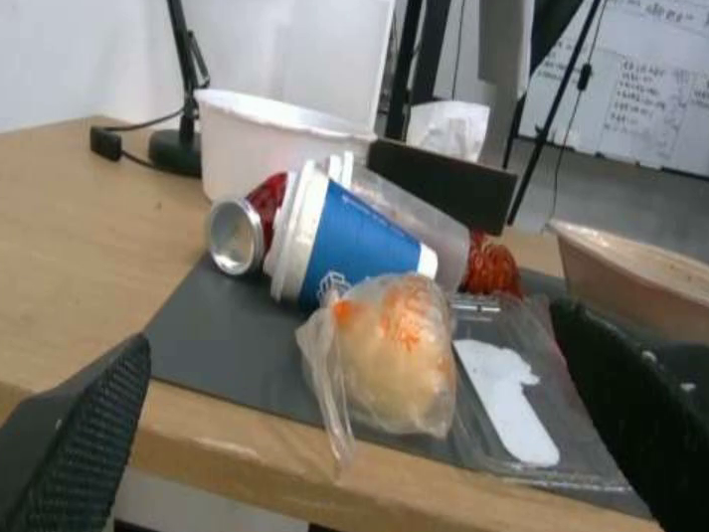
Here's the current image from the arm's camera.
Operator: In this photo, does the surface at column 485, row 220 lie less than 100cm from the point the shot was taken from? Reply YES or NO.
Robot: YES
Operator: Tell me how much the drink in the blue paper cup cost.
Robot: I can't tell what the drink cost from this photo.
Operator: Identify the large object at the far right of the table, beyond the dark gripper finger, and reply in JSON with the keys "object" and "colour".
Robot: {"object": "bowl or tray-like container", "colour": "pale pinkish-beige"}
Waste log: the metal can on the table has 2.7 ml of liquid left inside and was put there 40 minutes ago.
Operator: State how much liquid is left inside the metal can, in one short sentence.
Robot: The metal can has 2.7 ml of liquid left inside.
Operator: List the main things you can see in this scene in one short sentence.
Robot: I can see a blue and white paper cup, a red can, a clear plastic cup, a bread roll in a bag, a clear plastic tray, a white tub, a pinkish-beige container, a dark mat, a wooden table and a whiteboard.
